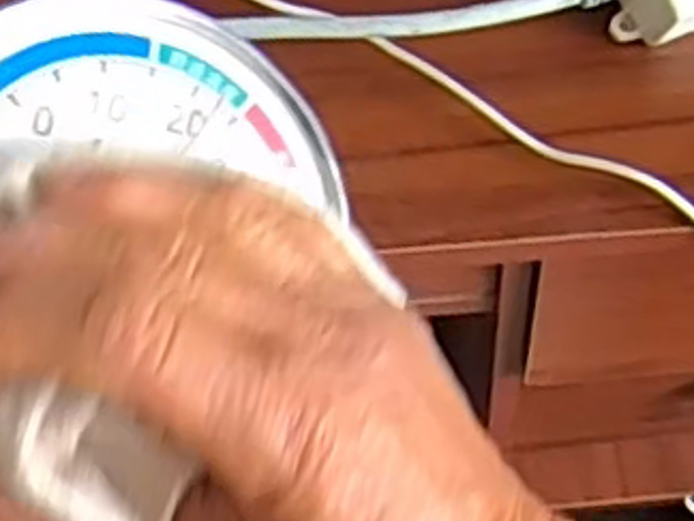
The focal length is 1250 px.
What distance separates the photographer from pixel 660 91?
0.430m

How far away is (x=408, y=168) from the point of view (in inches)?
16.14

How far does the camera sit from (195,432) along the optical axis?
24.6 cm

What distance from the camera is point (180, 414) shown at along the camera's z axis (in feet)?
0.804

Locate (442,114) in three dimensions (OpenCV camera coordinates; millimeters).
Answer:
(33, -50, 427)

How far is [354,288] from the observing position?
0.292 meters

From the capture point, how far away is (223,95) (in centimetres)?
34.0

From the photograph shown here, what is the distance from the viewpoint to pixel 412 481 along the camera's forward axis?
0.259 m

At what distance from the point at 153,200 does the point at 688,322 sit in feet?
1.011

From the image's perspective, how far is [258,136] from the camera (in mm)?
343

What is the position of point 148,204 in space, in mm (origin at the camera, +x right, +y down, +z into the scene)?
(-43, -12, 276)

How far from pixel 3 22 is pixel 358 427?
0.136m

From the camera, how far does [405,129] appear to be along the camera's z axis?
430 mm

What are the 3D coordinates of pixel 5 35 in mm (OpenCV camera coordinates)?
(-83, -55, 311)
